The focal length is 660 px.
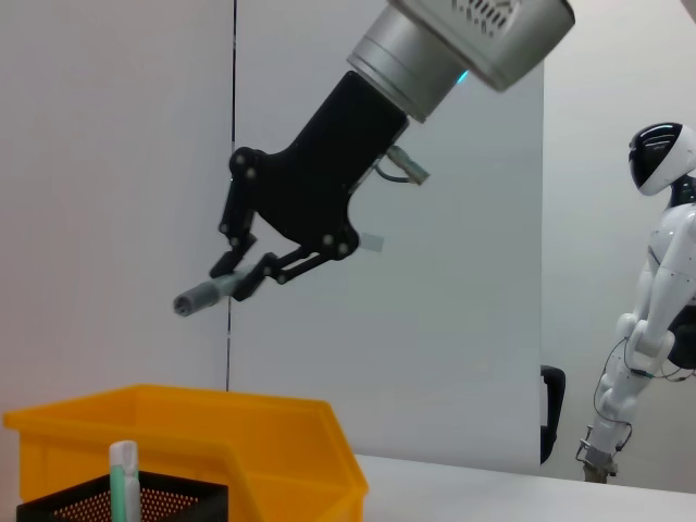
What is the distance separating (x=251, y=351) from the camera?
898 millimetres

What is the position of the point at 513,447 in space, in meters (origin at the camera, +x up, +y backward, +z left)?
(-0.218, -0.787, -0.204)

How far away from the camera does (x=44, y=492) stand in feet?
1.49

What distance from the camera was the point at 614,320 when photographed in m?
2.32

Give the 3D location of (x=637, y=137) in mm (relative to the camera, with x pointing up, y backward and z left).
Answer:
(375, -1991, -884)

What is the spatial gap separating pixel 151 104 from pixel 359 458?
483 millimetres

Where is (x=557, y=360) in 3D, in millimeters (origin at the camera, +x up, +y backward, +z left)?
(-348, -2381, -773)

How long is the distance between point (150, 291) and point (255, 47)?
1.209 ft

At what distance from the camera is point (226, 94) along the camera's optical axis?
893 mm

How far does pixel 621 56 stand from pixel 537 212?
1.81 m

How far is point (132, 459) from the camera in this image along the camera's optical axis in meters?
0.36

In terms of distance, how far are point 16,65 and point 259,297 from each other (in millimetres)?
417

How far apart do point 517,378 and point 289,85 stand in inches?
18.65

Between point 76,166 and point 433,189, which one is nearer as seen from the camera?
point 76,166

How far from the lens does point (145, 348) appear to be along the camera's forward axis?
748 millimetres

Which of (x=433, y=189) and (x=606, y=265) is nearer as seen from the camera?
(x=433, y=189)

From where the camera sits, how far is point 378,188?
841 millimetres

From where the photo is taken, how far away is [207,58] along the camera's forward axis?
2.786 feet

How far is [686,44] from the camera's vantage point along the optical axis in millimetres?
2249

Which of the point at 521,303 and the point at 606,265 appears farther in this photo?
the point at 606,265

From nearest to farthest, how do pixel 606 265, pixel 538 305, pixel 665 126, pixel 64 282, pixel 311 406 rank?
pixel 311 406 < pixel 64 282 < pixel 538 305 < pixel 665 126 < pixel 606 265

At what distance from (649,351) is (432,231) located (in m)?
1.21

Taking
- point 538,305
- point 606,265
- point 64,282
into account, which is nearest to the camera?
point 64,282
